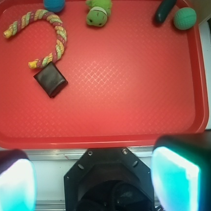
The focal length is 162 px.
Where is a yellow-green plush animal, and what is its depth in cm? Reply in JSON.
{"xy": [98, 13], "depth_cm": 28.4}
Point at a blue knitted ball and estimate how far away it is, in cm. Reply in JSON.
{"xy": [54, 0], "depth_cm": 28.2}
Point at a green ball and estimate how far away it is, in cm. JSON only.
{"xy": [185, 18], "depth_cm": 28.3}
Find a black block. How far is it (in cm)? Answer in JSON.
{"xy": [50, 79], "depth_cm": 28.5}
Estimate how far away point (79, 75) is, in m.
0.302
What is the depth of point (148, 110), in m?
0.299
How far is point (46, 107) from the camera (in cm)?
29.6
